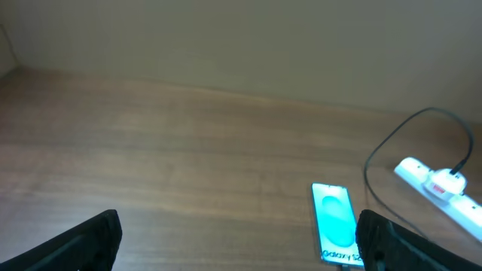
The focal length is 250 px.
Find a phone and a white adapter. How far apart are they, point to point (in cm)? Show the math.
Phone: pixel (334, 210), depth ≈ 42.3 cm
White adapter: pixel (440, 185), depth ≈ 44.5 cm
Offset across the image ≈ 21.0 cm
Depth offset = 44.5 - 42.3 = 2.2 cm
Straight-line distance = sqrt(offset across the image^2 + depth offset^2) = sqrt(21.0^2 + 2.2^2) = 21.1 cm
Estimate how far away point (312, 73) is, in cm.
64.5
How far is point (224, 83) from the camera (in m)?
0.67
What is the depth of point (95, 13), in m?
0.55
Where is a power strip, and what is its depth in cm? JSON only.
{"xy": [461, 208], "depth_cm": 44.3}
